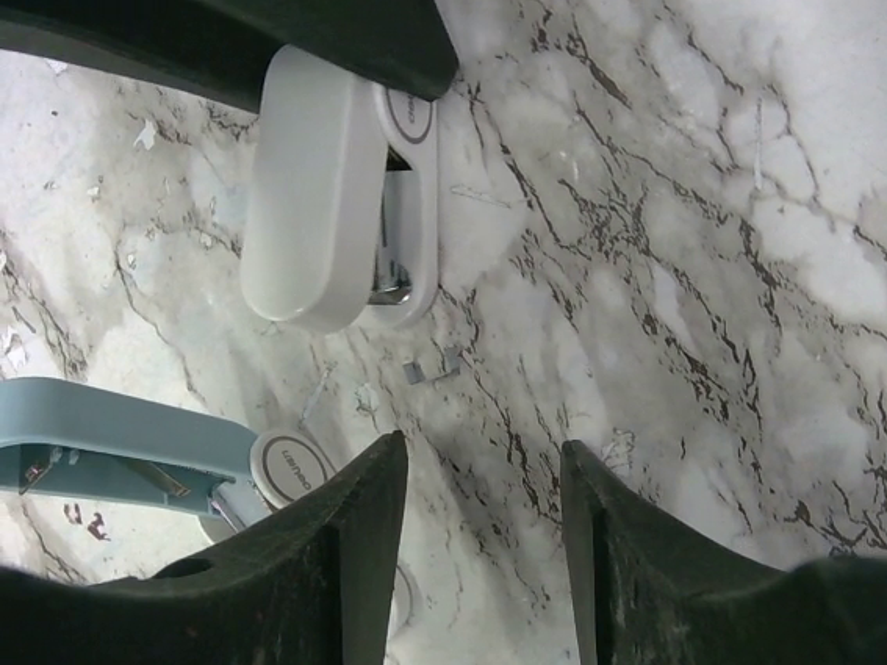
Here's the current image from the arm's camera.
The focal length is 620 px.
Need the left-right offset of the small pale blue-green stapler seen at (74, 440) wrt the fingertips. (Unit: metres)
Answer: About 0.081 metres left.
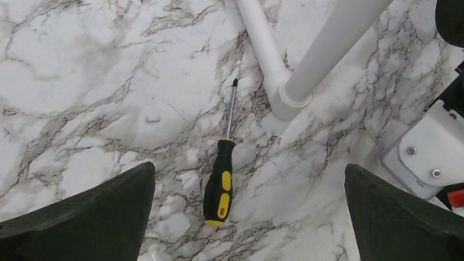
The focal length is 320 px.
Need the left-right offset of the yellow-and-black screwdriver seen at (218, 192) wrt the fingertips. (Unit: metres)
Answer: About 0.035 metres left.
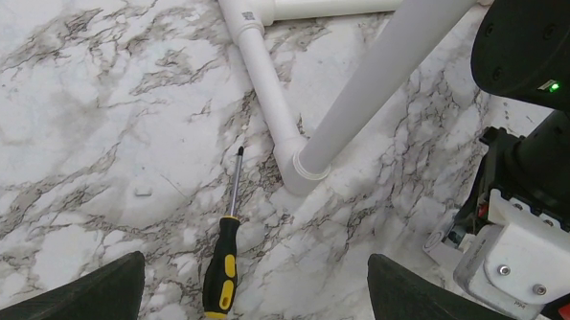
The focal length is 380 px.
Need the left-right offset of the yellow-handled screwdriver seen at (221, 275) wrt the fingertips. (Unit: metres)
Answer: About 0.033 metres left.
